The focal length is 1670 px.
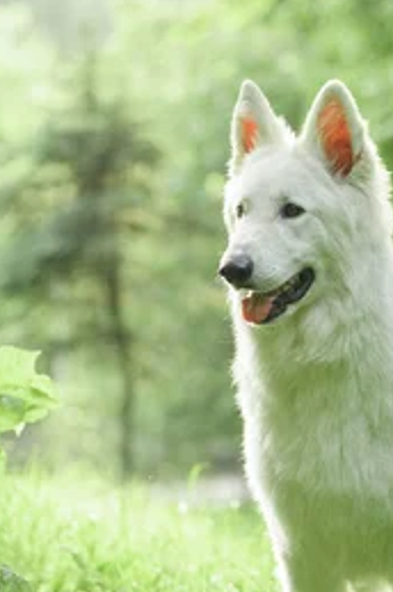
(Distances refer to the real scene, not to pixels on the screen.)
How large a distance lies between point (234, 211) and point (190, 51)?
24888mm

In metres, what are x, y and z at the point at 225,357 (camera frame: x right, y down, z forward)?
(0.48, 1.03, 28.11)

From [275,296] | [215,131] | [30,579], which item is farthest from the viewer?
[215,131]

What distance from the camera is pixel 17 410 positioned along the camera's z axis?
5852 mm

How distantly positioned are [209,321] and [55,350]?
12.1 ft

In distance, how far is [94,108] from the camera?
943 inches

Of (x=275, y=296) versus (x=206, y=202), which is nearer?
(x=275, y=296)

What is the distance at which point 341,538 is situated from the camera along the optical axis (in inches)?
210

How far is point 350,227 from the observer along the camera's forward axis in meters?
5.38

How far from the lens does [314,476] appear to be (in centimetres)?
530

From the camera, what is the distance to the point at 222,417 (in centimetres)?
3024

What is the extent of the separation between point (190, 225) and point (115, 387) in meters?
7.12

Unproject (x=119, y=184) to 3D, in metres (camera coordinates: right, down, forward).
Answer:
(-1.10, -1.61, 24.03)

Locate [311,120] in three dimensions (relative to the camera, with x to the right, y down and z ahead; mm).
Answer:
(379, -578, 5449)

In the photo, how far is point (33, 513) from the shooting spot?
26.0 ft

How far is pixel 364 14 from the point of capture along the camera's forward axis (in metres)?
19.1

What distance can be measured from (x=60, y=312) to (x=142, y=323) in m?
1.32

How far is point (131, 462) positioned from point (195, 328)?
3.10 metres

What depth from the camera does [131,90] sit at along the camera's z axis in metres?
25.2

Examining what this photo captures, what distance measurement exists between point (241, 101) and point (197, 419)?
25.8 metres

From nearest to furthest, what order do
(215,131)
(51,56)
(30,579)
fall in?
1. (30,579)
2. (215,131)
3. (51,56)

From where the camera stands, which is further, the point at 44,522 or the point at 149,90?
the point at 149,90
